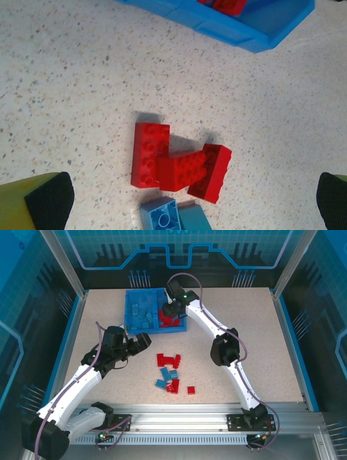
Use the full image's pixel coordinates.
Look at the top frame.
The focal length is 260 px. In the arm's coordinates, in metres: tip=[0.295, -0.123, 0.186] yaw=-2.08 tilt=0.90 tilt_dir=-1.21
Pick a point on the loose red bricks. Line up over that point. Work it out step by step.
Loose red bricks: pixel (179, 162)
Where the gripper would land: (73, 156)
Error right in the image ~ 0.086 m
Error up in the image ~ -0.007 m
Image right, in the arm's axes = (cos(yaw), sin(yaw)) = (cos(-2.08), sin(-2.08)) = (-0.487, -0.873)
Image up, in the arm's axes = (-sin(yaw), cos(yaw)) = (0.873, -0.487)
Move = error right * image right + error up * image up = 0.086 * (-0.487, -0.873) + (-0.007) * (0.873, -0.487) = (-0.048, -0.072) m
Target = tip + move = (0.295, -0.123) + (-0.048, -0.072) = (0.247, -0.195) m
Distance to move = sqrt((-0.048)**2 + (-0.072)**2) = 0.087 m
Lined up to begin with (within 0.02 m)? 0.087 >= 0.02, so no
